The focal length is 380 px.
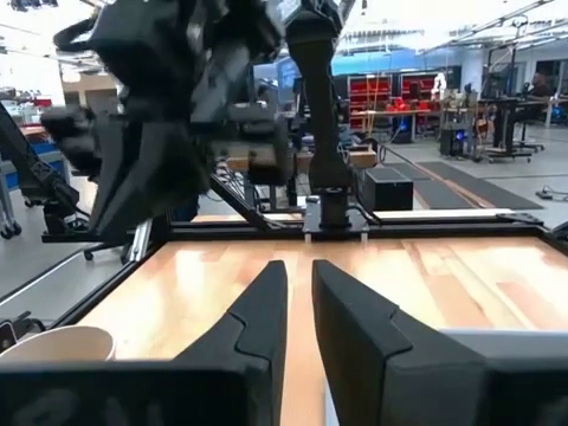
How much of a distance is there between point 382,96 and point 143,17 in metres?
5.310

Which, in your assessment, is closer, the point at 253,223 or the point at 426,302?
the point at 426,302

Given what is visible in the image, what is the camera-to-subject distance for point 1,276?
9.309ft

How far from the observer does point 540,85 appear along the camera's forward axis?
17.038ft

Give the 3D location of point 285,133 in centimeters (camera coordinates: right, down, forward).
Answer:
(0.1, -5.0, 24.2)

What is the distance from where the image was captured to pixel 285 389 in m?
0.361

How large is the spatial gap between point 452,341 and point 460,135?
580.6 centimetres

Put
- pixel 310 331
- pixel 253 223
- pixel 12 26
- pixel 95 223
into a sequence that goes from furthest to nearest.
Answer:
pixel 12 26
pixel 253 223
pixel 310 331
pixel 95 223

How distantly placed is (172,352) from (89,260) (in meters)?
3.127

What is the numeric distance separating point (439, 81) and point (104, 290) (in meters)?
5.453

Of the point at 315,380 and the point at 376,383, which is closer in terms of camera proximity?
the point at 376,383

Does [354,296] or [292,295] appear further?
[292,295]

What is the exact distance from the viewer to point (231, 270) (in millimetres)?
644

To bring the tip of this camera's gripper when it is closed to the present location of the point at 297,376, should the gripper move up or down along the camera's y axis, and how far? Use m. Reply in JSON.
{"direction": "down", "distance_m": 0.143}

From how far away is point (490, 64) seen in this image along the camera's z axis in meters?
5.119

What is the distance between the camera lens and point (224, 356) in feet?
0.186

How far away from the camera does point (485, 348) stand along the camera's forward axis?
0.395 meters

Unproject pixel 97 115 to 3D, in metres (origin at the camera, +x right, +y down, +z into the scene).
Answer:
(-0.119, -0.062, 0.237)

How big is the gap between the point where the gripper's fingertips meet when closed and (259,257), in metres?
0.592

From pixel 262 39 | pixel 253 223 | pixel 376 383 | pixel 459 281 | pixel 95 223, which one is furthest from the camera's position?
pixel 253 223

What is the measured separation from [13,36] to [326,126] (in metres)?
5.706

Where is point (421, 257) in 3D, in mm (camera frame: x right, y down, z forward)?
(230, 74, 654)

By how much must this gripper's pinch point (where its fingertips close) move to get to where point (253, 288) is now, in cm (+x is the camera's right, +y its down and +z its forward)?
(-1.2, -0.2, -2.6)

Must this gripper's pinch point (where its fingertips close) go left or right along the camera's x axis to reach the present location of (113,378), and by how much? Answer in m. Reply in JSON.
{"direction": "left", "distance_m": 0.020}

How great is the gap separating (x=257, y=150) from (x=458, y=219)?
651 millimetres

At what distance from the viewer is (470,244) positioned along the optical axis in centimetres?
70.3

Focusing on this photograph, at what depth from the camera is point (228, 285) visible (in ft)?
1.932
